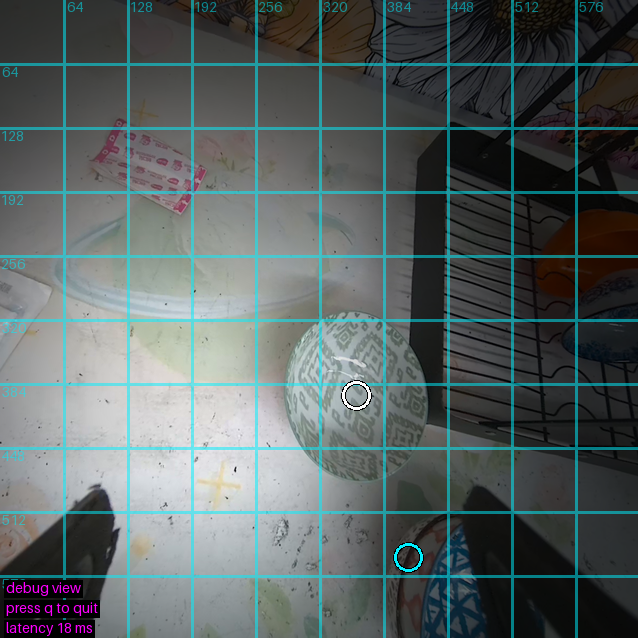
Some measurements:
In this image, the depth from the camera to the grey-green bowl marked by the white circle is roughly 0.324 m.
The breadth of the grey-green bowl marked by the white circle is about 0.117 m.
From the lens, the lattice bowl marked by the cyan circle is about 0.244 m away.
